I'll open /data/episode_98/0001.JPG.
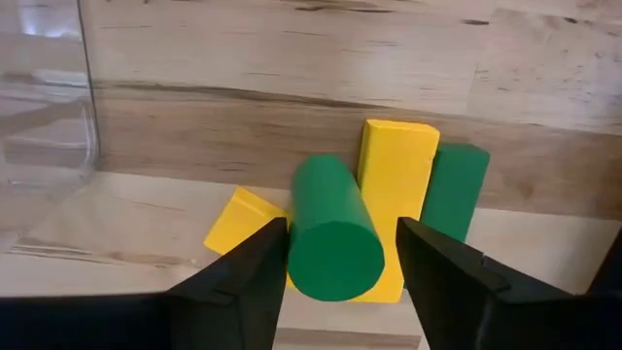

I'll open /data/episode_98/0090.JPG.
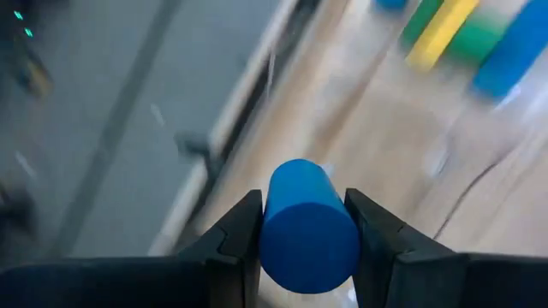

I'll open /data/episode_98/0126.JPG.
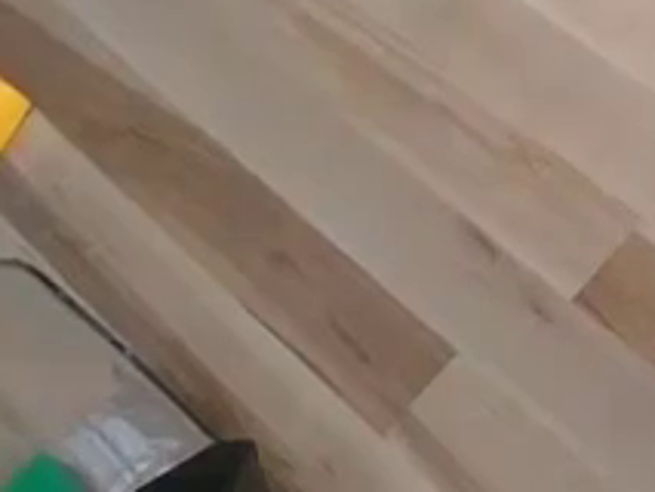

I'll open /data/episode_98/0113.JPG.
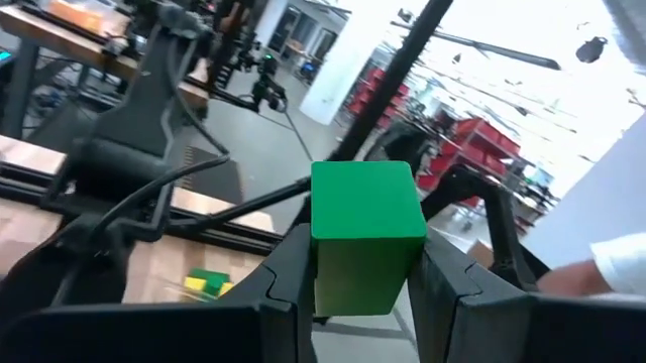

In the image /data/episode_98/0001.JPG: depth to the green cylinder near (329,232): 9 cm
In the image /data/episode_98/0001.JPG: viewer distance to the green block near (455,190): 14 cm
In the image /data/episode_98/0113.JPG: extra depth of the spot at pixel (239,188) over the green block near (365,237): 258 cm
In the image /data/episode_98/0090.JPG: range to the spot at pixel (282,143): 31 cm
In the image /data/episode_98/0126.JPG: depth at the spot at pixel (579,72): 42 cm
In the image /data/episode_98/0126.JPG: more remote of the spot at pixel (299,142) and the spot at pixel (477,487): the spot at pixel (299,142)
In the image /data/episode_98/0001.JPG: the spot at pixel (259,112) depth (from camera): 14 cm
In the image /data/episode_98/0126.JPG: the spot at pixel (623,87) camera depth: 41 cm
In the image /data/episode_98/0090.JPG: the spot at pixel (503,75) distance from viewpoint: 23 cm
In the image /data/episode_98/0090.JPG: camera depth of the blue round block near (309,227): 8 cm
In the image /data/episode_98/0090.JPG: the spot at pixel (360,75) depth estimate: 28 cm
